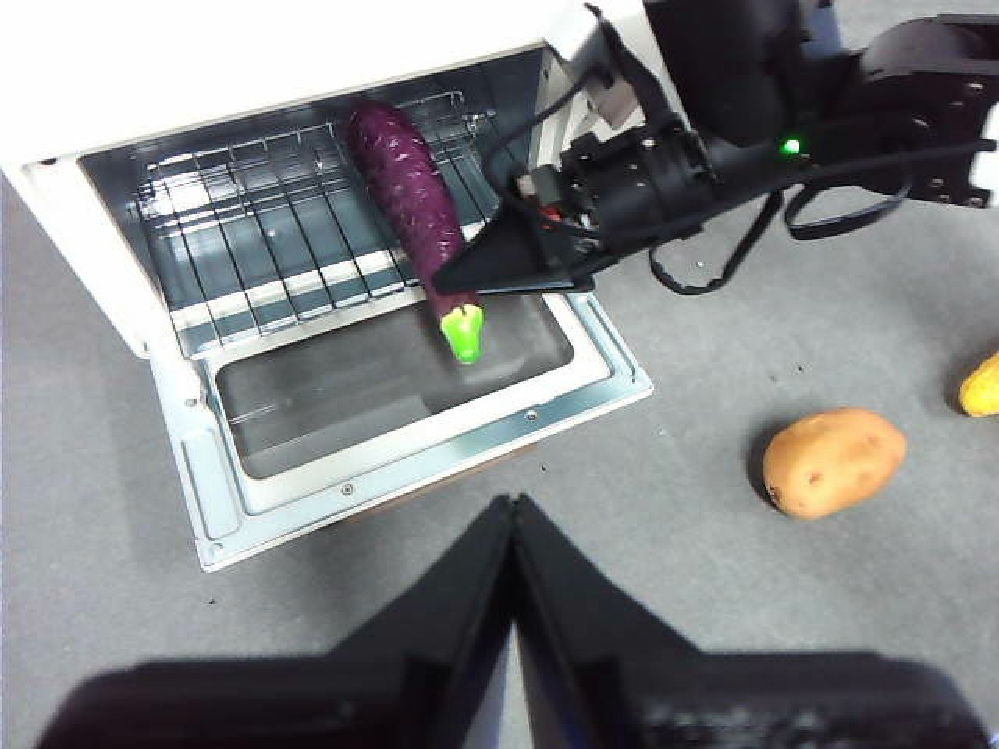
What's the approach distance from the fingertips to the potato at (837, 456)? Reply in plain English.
In the pointing direction, the distance still to close between the jaws and the potato at (837, 456) is 29.0 cm.
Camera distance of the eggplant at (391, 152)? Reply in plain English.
The eggplant has a depth from the camera of 47.9 cm.
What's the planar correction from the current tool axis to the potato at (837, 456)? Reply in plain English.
To line the gripper up with the potato at (837, 456) in its own frame, it should move 20.0 cm to the right and 13.0 cm down.
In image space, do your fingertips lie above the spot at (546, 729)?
Yes.
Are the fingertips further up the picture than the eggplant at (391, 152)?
No.
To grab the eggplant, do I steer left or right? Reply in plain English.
Aligning the TCP with the eggplant requires a shift to the left.
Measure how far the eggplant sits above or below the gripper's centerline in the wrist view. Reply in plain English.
The tool-frame vertical offset from the gripper line to the eggplant comes out to 4.5 cm up.
